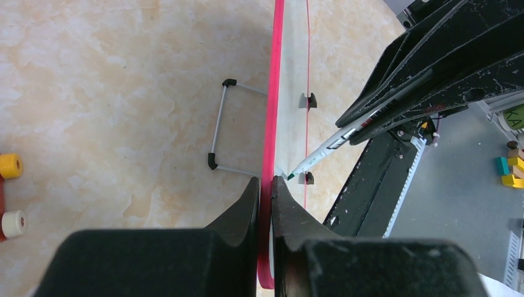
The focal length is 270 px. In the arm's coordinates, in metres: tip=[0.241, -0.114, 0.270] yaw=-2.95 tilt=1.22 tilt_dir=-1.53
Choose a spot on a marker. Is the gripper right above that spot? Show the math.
Marker: pixel (353, 127)
Spot straight below the gripper: (197, 215)
Error right in the picture ≈ 0.068 m
Error up in the picture ≈ 0.045 m
Picture right, in the arm's axes = (cos(yaw), sin(yaw)) = (cos(-2.95), sin(-2.95)) = (-0.982, -0.190)
Picture up, in the arm's axes = (-sin(yaw), cos(yaw)) = (0.190, -0.982)
Move = error right × picture right + error up × picture up = 0.068 × (-0.982, -0.190) + 0.045 × (0.190, -0.982) = (-0.058, -0.057) m
Goal = tip + move = (0.241, -0.114) + (-0.058, -0.057) = (0.183, -0.171) m
Length of the move = √((-0.058)² + (-0.057)²) = 0.081 m
Lined up (within 0.02 m)? 0.081 ≥ 0.02, so no
